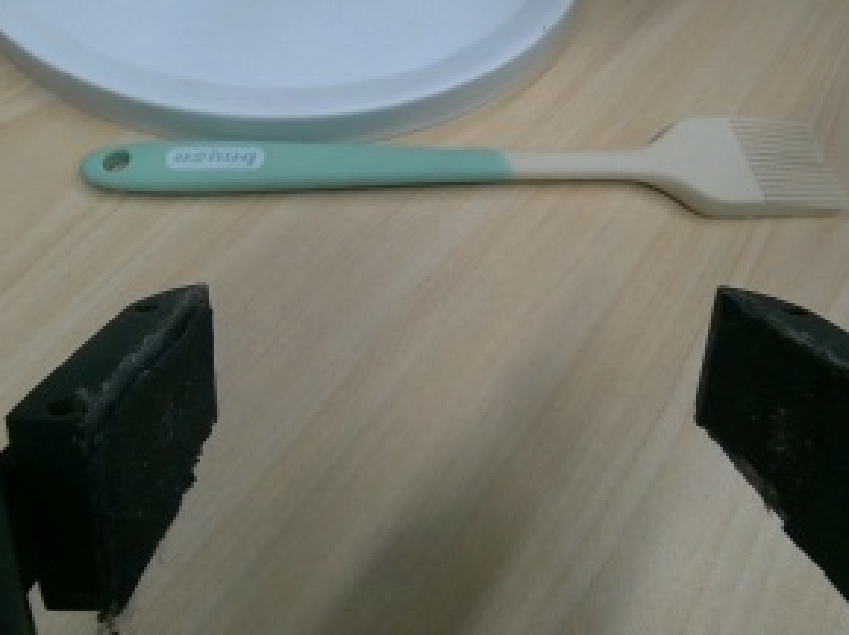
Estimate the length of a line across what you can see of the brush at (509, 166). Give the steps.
Real size ≈ 20.4 cm
Edges: (80, 166), (829, 166)
Size in pixels = 829 - 80 = 749 px
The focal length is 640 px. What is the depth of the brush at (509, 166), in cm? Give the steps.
Distance = focal length · real size / size in pixels = 640 · 20.4 / 749 = 17.4 cm
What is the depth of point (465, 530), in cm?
13.1
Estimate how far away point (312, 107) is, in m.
0.167
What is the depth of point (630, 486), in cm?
13.8
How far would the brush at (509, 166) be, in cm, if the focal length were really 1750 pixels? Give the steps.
Distance = focal length · real size / size in pixels = 1750 · 20.4 / 749 = 47.7 cm
